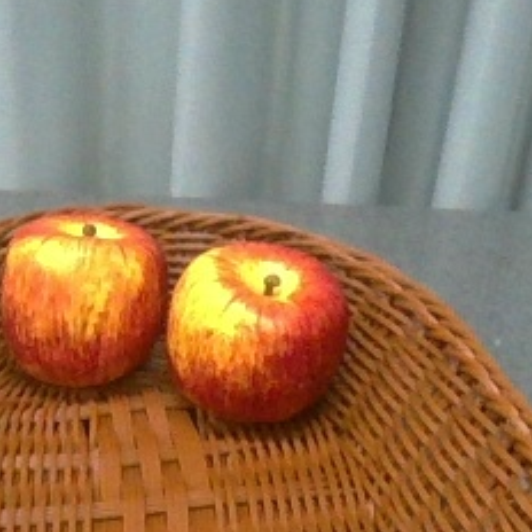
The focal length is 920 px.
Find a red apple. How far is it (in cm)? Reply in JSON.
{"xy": [81, 271], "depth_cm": 35.8}
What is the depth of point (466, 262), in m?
0.578
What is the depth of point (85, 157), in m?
0.687
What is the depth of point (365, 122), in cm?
63.7
